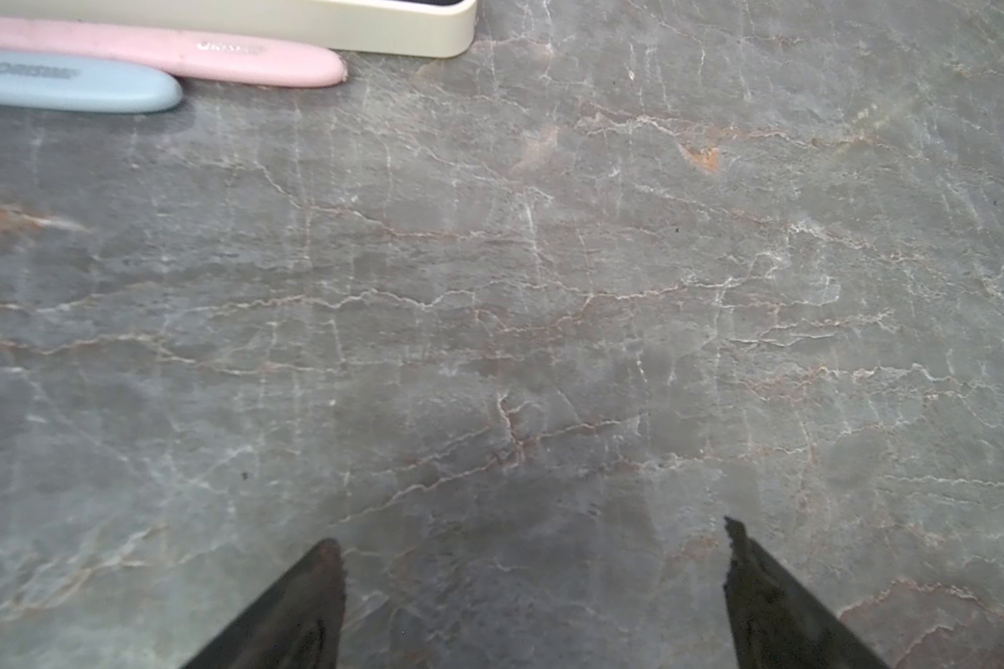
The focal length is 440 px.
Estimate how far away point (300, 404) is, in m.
0.127
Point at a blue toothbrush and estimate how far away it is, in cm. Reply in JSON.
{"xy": [34, 81], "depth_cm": 12.4}
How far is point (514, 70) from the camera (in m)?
0.182
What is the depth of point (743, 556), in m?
0.091
